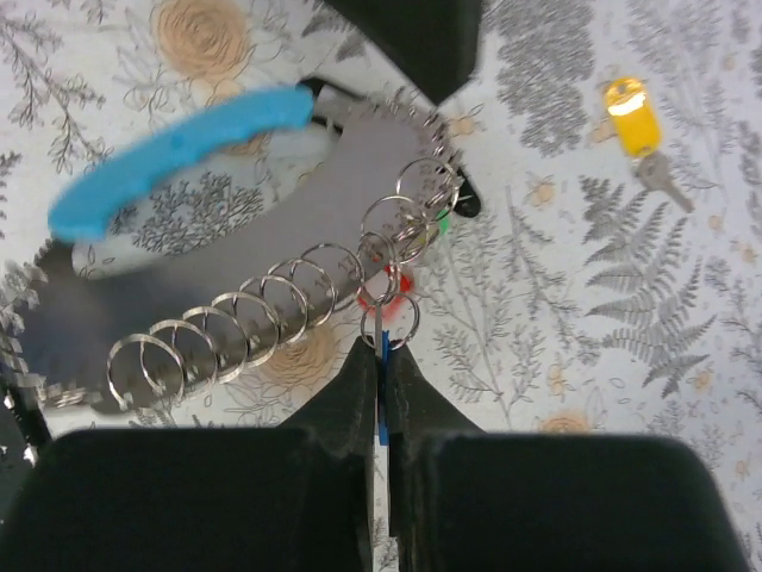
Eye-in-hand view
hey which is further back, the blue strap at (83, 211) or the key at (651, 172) key
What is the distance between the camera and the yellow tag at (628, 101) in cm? 27.5
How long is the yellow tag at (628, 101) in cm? 4.9
